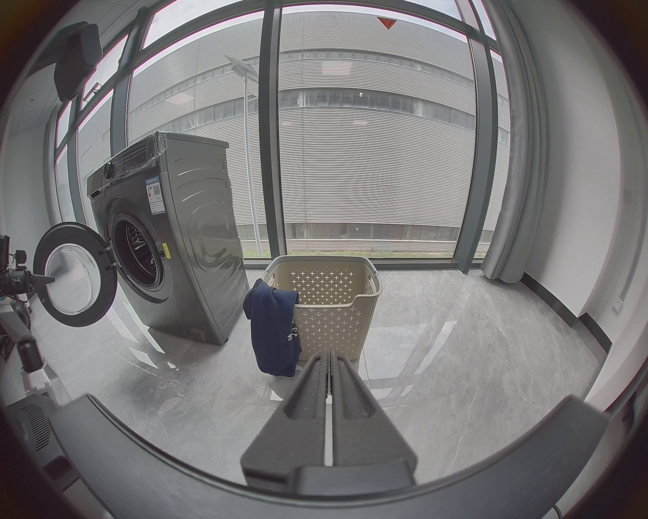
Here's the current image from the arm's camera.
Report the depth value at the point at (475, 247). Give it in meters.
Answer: Approx. 1.114 m.
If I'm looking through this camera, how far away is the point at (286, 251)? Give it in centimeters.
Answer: Approx. 132.5 cm.
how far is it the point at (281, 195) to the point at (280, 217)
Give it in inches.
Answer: Approx. 6.0 in.
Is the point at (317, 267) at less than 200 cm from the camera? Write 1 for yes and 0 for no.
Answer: 1
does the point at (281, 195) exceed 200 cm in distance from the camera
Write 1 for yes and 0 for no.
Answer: 0
